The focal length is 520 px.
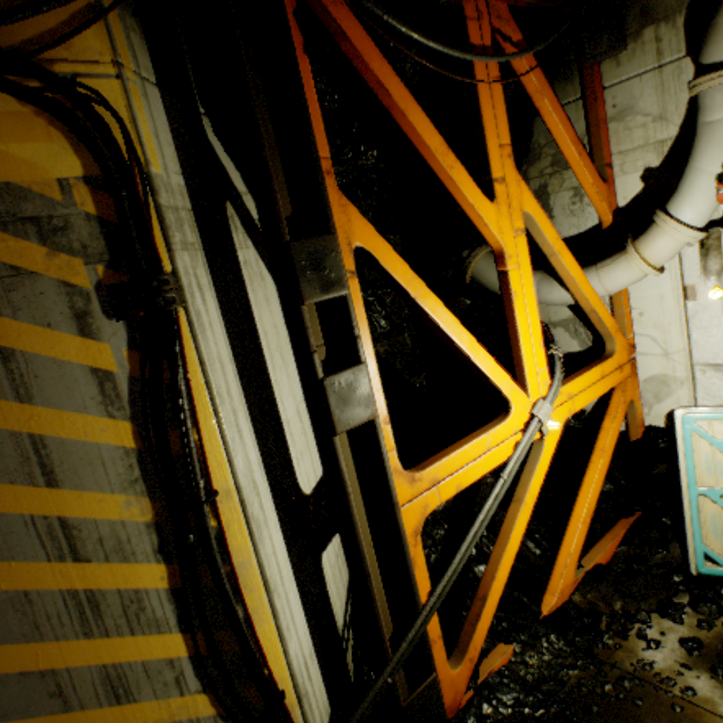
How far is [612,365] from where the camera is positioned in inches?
269

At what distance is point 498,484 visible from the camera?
5.25 meters

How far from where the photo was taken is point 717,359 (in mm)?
6083

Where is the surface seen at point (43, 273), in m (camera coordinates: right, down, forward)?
(-1.73, -0.48, 2.90)

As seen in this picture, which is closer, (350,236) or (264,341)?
(350,236)

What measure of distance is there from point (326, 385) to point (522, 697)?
3.84m

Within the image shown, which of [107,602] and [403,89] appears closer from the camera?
[107,602]

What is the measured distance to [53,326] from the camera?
9.61 ft

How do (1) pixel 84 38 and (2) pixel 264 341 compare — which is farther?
(2) pixel 264 341

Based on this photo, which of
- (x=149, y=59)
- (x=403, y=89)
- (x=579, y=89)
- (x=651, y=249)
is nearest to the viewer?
(x=149, y=59)

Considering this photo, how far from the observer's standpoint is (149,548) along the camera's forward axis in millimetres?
3263

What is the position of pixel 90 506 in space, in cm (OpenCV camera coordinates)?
(-155, 83, 306)

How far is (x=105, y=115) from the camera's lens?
3.07 meters

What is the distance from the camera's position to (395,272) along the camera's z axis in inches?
176

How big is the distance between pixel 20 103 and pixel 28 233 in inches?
26.8

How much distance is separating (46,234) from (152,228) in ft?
1.84

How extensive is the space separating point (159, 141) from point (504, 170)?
3457 mm

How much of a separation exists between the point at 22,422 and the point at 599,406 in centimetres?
746

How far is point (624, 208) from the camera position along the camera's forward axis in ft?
22.3

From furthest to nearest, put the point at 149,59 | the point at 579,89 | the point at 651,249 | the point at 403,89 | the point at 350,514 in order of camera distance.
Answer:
the point at 579,89 > the point at 651,249 > the point at 403,89 > the point at 350,514 > the point at 149,59

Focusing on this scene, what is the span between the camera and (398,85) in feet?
14.7

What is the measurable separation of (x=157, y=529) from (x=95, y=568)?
38 centimetres

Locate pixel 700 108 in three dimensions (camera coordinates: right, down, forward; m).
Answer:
(3.54, -2.63, 5.33)
